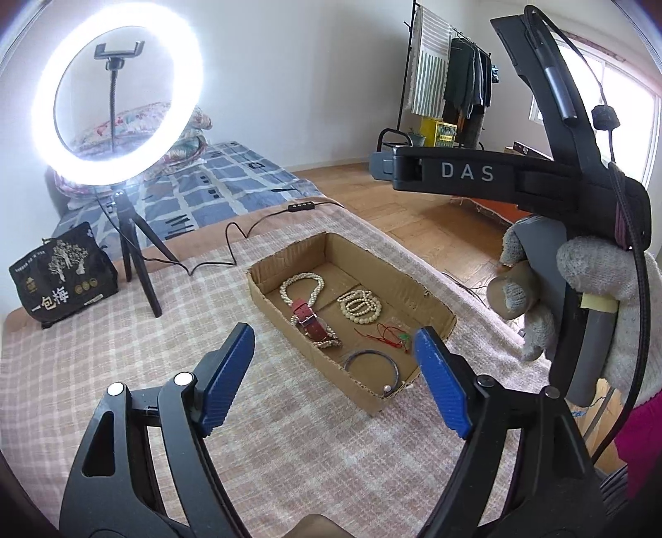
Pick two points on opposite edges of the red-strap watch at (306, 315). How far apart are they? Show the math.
Real size ≈ 6.1 cm
Edges: (296, 299), (323, 340)
Size in the image = √((323 − 296)² + (340 − 299)²) = 49 px
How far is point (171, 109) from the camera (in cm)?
23.8
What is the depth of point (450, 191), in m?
0.088
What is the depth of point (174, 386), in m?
0.067
